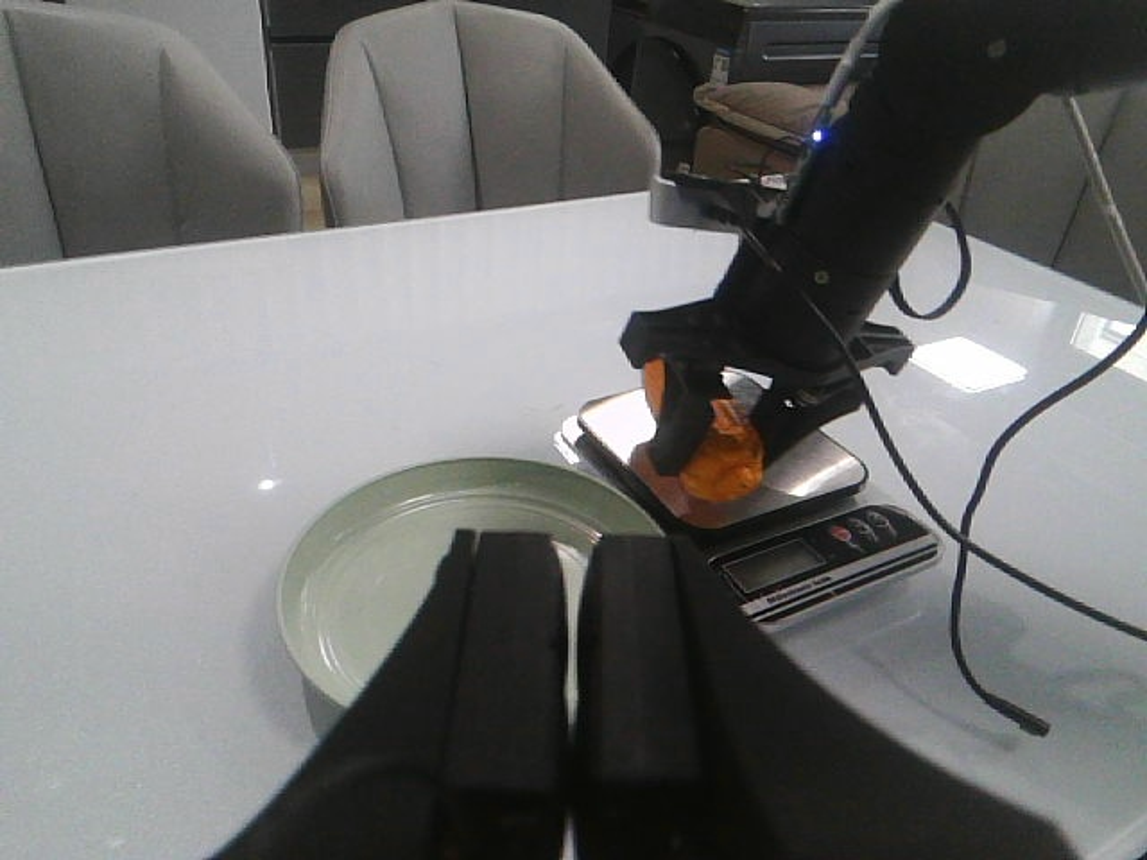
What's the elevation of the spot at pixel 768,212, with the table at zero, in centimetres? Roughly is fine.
21
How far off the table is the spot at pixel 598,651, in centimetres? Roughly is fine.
27
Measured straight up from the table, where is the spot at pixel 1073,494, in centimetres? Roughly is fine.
0
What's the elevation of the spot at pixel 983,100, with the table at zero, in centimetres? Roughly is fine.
27
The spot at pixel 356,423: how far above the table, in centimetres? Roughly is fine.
0
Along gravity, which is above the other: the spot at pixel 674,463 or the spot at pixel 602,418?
spot at pixel 674,463
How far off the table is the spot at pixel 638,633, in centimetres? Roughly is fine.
27
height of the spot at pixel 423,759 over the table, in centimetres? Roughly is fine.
27
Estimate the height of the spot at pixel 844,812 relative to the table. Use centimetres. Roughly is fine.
28
